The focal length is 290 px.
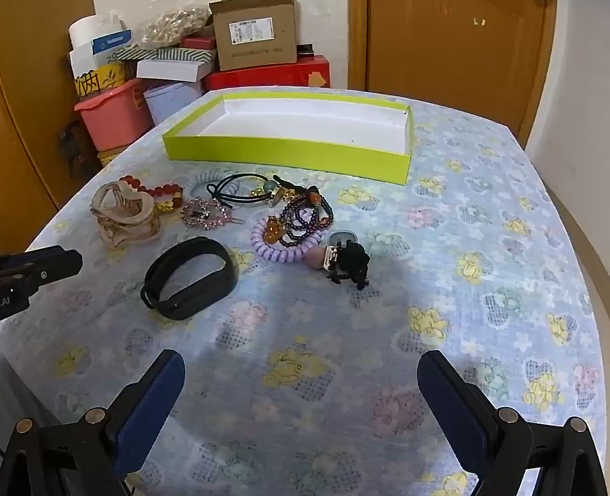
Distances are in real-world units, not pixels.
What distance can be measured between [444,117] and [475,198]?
0.23 m

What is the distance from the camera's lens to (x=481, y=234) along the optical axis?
0.712 ft

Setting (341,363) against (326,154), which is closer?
(341,363)

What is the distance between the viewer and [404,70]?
35.24 inches

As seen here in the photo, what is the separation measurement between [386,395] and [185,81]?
0.90 meters

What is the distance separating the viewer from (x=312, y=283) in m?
0.19

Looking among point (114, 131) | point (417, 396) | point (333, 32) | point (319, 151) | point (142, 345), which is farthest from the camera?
point (333, 32)

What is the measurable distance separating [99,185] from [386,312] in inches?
14.51

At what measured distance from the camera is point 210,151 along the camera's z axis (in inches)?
11.70

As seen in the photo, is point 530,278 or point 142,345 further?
point 530,278

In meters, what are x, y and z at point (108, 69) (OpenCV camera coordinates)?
(-0.606, -0.581, 0.628)

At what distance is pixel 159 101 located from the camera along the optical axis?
73.7 cm

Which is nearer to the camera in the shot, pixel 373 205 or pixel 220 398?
pixel 220 398

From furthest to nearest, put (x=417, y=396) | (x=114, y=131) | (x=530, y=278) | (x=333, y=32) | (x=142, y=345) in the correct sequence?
(x=333, y=32), (x=114, y=131), (x=530, y=278), (x=142, y=345), (x=417, y=396)

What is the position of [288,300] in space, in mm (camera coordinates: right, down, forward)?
(-10, 33, 181)

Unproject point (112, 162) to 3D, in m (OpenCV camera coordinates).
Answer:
(-0.281, -0.133, 0.347)

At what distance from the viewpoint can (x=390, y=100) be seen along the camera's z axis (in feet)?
1.45

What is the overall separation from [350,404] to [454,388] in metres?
0.07

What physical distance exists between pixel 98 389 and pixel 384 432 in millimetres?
174

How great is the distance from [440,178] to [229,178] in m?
0.21

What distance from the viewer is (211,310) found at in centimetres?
17.6

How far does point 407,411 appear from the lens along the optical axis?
0.422 feet

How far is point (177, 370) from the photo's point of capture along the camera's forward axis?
3.72 inches
